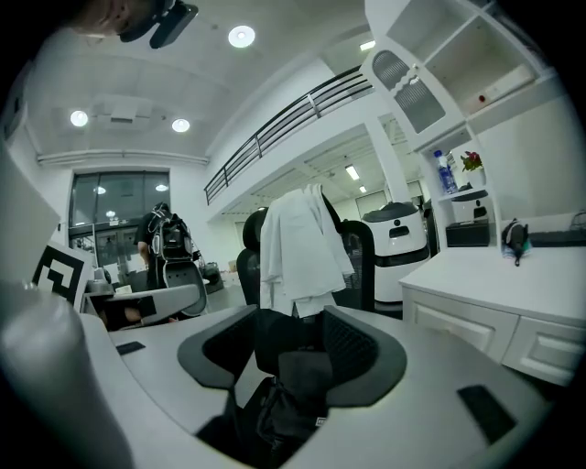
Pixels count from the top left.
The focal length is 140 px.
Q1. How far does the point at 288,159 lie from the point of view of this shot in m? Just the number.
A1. 2.38

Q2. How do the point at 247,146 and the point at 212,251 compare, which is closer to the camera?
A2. point at 247,146

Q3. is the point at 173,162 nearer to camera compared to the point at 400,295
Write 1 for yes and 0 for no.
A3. 0

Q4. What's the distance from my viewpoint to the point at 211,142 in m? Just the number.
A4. 3.70

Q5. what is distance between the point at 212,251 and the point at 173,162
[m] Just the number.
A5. 3.17

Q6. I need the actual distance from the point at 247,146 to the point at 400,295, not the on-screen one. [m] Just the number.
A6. 4.08

